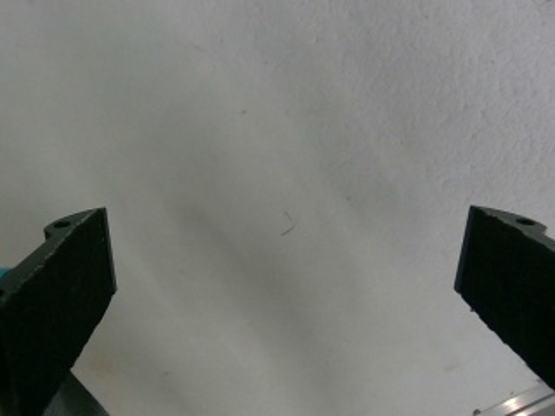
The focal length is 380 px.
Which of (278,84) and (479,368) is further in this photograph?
(479,368)

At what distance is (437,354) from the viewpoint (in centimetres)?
14.3

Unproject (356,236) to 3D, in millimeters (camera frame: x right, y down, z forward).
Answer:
(26, 10, 129)

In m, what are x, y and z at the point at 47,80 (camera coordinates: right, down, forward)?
(-0.070, -0.039, 0.108)

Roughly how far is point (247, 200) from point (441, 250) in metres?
0.068

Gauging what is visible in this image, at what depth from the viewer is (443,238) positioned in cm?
13.2

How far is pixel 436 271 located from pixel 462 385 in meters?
0.049

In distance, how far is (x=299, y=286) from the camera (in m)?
0.132

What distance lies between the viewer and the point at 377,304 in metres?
0.136

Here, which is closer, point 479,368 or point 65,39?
point 65,39

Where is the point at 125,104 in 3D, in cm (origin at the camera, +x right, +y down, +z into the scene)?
(-4.7, -3.2, 11.2)

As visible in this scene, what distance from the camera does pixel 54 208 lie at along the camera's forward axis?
118mm

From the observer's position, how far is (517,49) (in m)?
0.120

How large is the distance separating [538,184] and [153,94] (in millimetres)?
128

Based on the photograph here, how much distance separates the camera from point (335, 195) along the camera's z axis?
0.411 ft

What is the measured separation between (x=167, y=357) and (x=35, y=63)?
10.7 centimetres

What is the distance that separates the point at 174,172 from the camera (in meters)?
0.118

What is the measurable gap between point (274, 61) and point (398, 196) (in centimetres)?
5.9

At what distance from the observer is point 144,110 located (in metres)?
0.113

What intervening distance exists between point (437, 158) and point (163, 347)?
0.374 ft
